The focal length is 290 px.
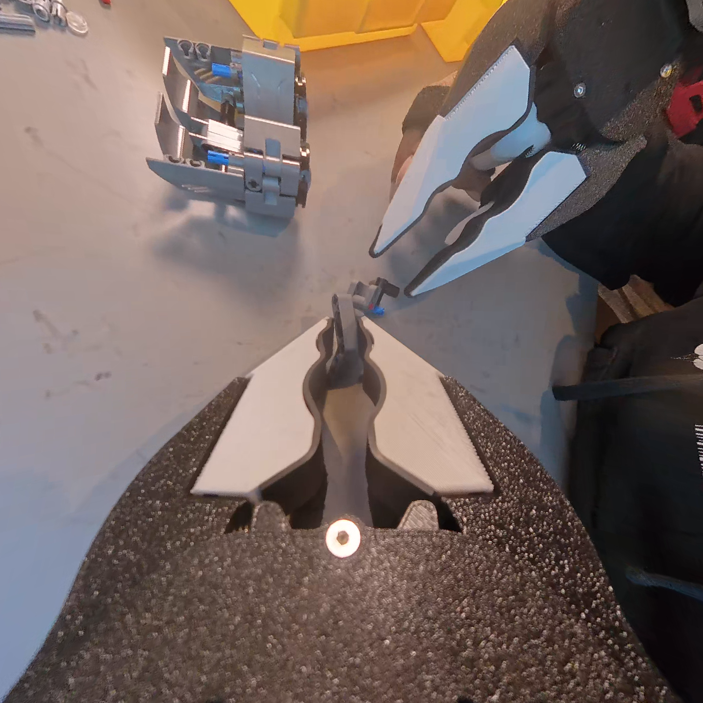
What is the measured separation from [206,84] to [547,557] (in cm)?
24.1

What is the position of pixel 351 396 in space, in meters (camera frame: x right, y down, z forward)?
(0.000, 0.025, 0.167)

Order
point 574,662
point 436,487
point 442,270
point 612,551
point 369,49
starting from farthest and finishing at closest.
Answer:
point 369,49 → point 612,551 → point 442,270 → point 436,487 → point 574,662

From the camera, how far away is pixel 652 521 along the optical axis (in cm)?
18.9

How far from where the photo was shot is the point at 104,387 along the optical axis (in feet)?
0.39

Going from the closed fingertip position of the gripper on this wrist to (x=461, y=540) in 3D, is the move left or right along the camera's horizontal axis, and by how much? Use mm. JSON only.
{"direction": "right", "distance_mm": 19}

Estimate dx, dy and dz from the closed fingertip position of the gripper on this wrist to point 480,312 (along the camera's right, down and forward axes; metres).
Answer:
(0.104, -0.017, 0.085)

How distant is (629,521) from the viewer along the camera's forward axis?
0.20m

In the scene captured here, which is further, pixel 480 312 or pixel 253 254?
pixel 480 312

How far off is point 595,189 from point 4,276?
26.2 centimetres

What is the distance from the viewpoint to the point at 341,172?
207mm

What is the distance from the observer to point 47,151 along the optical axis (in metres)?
0.13

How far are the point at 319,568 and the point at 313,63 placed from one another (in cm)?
30.8

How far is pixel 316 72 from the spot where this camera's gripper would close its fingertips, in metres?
0.21

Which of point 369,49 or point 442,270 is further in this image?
point 369,49

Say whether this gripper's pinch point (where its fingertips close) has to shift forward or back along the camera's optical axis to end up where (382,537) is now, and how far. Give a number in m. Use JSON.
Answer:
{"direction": "back", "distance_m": 0.100}

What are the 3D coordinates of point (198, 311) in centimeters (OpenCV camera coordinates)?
(-7.4, -1.9, 14.2)

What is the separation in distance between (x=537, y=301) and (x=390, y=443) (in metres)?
0.27

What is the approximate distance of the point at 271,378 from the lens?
0.314ft

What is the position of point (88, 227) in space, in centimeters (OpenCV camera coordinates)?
(-11.6, -5.5, 13.0)

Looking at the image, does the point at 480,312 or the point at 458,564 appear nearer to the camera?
the point at 458,564

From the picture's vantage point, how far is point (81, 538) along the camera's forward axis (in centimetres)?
10.5

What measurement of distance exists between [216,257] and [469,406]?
14.0 centimetres

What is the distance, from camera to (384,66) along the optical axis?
0.862 ft

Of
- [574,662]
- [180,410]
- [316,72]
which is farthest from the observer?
[316,72]

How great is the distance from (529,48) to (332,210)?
0.388ft

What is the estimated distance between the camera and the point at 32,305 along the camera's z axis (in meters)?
0.12
